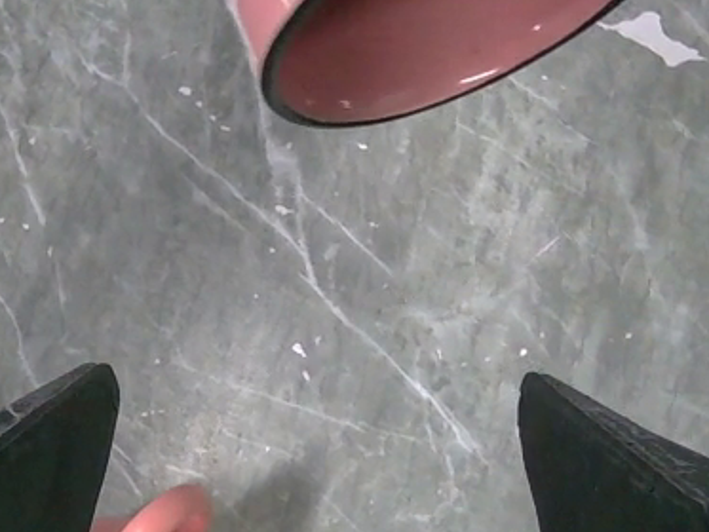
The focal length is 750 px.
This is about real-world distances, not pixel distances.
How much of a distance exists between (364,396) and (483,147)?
0.126m

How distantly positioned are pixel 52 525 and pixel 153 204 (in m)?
0.274

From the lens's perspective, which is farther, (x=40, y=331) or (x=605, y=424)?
(x=40, y=331)

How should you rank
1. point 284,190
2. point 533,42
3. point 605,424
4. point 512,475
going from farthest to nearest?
point 284,190, point 512,475, point 533,42, point 605,424

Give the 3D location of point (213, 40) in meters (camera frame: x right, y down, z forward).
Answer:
(-0.072, -0.114, 0.380)

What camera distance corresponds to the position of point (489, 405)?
32.8cm

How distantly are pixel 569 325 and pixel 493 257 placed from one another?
4.4 centimetres

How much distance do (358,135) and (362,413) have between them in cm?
13.0

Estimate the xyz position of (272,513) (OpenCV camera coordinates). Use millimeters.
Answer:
(-38, 115, 338)

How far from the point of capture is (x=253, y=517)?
13.37 inches

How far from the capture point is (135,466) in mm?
354

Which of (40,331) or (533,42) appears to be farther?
(40,331)

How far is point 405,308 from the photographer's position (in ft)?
1.119

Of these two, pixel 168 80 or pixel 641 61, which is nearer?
pixel 641 61

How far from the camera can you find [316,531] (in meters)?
0.333

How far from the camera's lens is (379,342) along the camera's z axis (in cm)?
34.1

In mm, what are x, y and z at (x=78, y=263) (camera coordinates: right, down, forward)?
(-141, -1, 376)

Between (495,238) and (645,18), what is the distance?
0.119 m

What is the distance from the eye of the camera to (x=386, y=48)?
0.568 feet

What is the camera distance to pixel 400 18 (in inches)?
6.82

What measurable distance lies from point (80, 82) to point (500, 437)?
279 mm

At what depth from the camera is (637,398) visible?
317mm

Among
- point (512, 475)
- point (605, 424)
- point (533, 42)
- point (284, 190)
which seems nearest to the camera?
point (605, 424)
